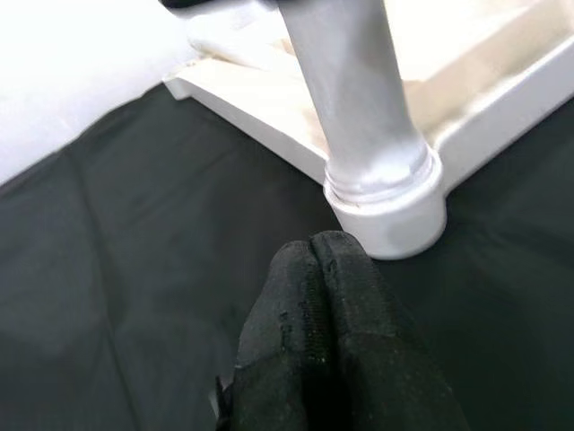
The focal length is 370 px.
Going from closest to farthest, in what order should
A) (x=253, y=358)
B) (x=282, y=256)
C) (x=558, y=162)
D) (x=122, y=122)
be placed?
(x=253, y=358), (x=282, y=256), (x=558, y=162), (x=122, y=122)

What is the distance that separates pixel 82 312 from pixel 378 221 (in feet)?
0.703

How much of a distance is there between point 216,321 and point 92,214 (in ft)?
0.750

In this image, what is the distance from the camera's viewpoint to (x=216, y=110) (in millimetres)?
387

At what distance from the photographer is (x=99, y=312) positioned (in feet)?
0.802

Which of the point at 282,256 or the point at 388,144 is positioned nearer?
the point at 282,256

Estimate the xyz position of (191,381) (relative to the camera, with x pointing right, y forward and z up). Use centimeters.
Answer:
(-4.9, 17.9, -8.2)

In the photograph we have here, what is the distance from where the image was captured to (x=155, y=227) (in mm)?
292

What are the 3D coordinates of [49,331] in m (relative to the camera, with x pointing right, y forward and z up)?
(-0.167, 0.251, -0.081)

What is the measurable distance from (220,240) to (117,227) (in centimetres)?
12.6

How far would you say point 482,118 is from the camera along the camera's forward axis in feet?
0.603

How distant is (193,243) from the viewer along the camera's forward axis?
25.7 cm

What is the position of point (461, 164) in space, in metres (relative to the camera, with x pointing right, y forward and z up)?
(0.092, 0.193, 0.027)

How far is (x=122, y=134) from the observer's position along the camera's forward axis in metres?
0.494

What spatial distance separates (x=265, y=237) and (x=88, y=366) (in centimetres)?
12.9

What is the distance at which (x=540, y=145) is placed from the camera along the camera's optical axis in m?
0.197

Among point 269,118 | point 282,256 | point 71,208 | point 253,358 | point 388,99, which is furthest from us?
point 71,208

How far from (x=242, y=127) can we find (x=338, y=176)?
18.4cm

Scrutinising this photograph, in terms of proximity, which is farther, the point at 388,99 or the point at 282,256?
the point at 388,99

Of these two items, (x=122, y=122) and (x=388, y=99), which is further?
(x=122, y=122)

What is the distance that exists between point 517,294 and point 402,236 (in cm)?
5.2

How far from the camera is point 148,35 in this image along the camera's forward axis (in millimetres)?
620

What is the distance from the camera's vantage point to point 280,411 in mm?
54
